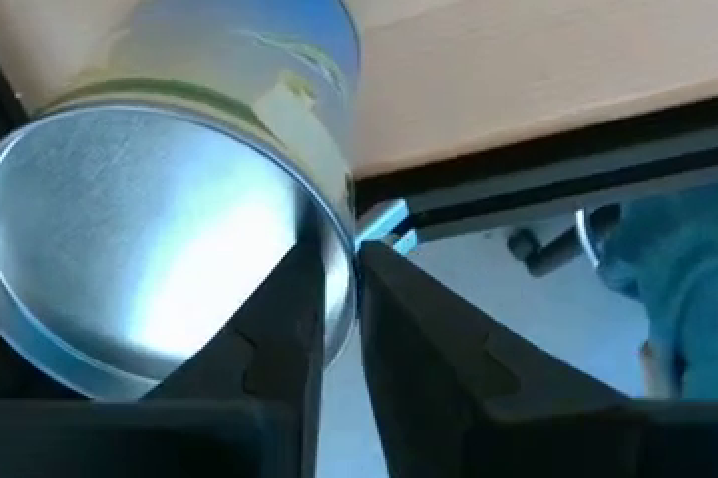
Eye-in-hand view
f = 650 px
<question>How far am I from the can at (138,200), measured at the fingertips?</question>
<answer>about 3.4 cm</answer>
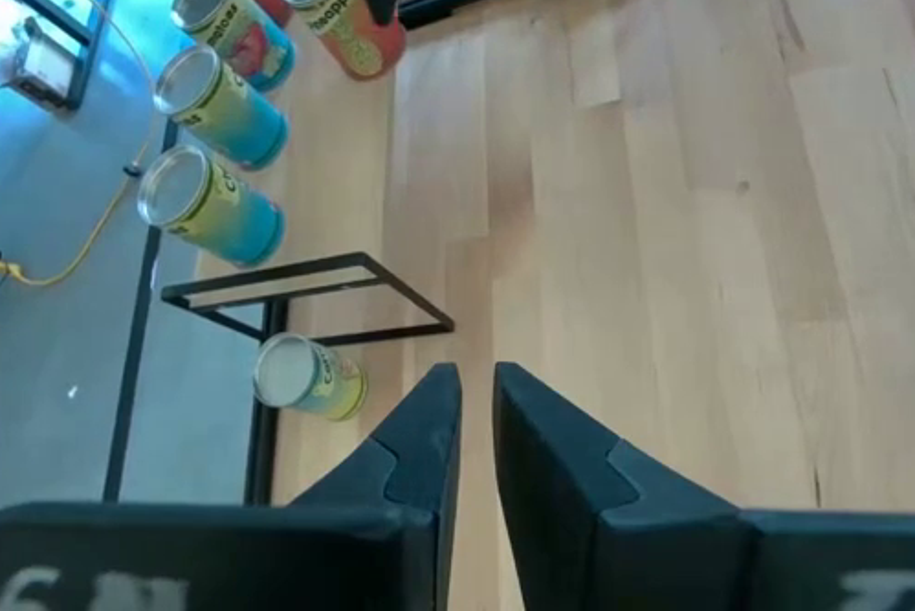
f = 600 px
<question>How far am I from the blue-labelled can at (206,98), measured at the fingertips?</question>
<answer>about 44.7 cm</answer>
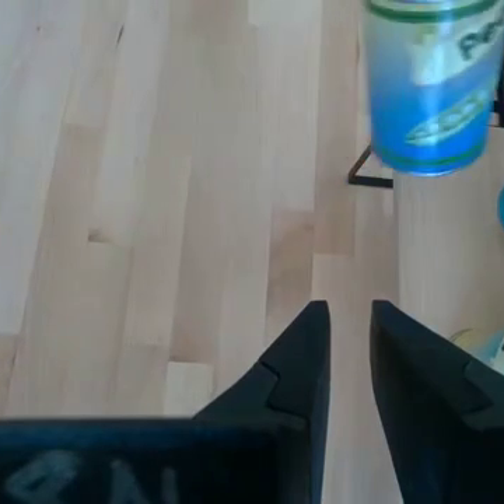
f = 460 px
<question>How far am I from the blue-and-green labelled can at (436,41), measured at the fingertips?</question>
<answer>about 14.4 cm</answer>
